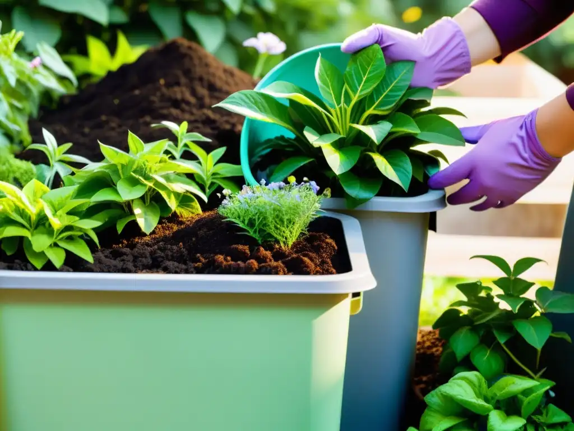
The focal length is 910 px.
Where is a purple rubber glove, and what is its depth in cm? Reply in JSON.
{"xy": [420, 49], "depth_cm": 133.2}
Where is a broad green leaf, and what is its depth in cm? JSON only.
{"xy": [258, 108], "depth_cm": 120.8}
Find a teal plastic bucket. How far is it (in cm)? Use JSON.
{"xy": [292, 75], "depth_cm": 136.9}
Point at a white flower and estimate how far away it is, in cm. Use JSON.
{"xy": [266, 44], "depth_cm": 166.1}
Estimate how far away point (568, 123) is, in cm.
122.1
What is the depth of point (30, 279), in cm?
100.1
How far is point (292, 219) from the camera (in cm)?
110.5
